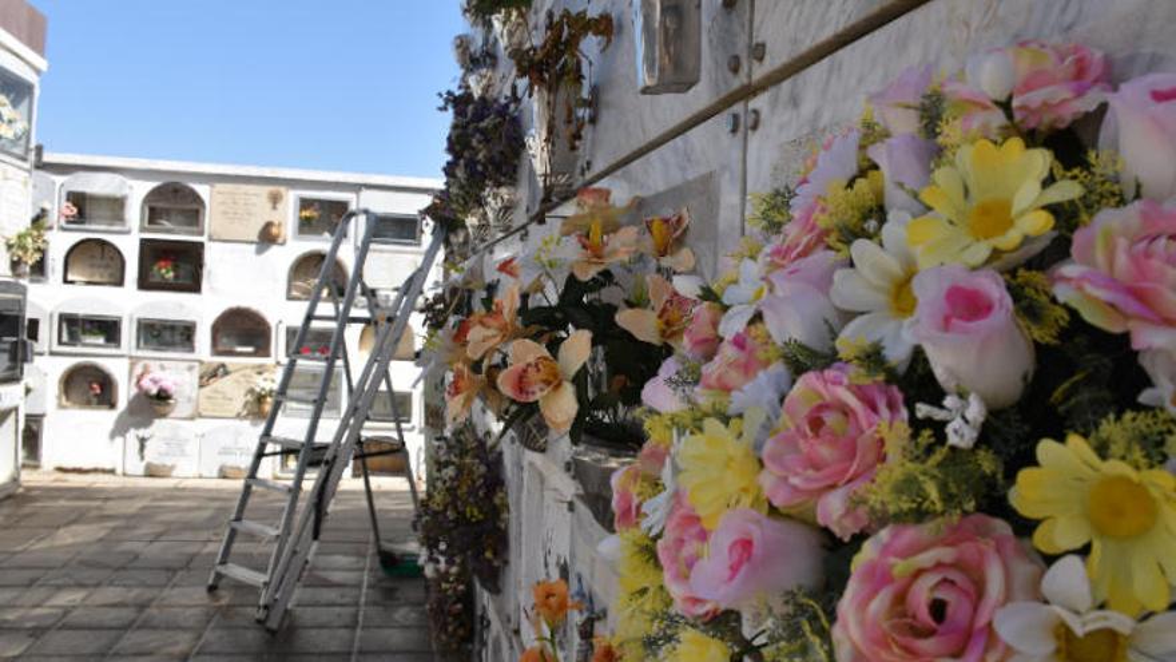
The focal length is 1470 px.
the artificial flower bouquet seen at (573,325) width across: 0.45m
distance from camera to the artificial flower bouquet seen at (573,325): 2.15m
